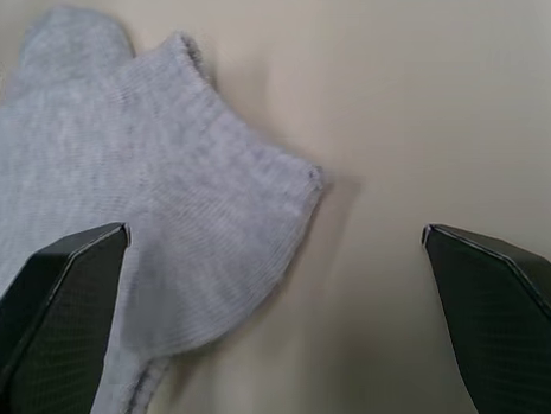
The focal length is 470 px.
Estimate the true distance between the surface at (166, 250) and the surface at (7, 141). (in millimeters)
Close to 95 mm.

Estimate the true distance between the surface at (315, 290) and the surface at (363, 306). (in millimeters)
Close to 11 mm.

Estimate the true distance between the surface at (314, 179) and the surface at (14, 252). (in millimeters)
Close to 103 mm.

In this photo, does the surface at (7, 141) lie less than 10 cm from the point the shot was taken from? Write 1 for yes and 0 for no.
0

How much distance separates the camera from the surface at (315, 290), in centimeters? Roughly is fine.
It's about 11 cm away.

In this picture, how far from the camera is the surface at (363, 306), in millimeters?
It's about 102 mm away.

